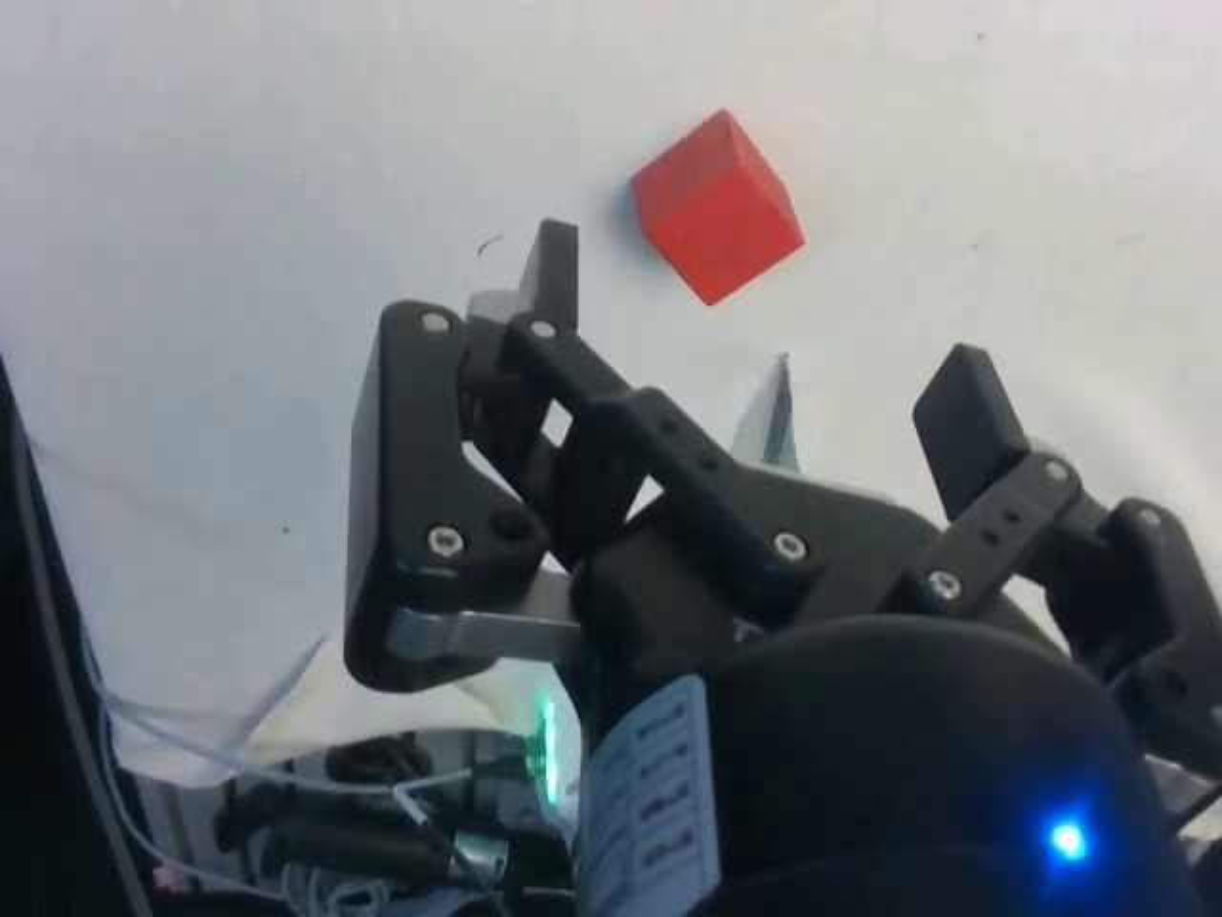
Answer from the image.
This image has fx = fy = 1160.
will need to grip the red cube, how wide is it
Report lengths in inches. Return JSON.
=> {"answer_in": 2.3}
